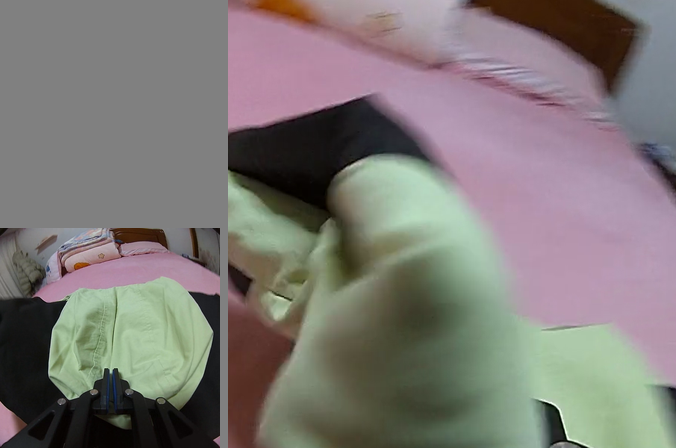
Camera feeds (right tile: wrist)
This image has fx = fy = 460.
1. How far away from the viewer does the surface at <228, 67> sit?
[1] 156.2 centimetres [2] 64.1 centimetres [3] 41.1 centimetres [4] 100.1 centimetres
2
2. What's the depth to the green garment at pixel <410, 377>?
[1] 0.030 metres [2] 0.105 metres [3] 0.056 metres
3
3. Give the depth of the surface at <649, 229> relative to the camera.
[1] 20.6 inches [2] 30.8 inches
2
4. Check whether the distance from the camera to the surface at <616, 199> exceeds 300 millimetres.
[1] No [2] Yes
2
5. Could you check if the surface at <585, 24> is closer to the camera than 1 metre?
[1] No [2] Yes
1
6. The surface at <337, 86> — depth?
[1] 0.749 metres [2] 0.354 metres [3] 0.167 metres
1
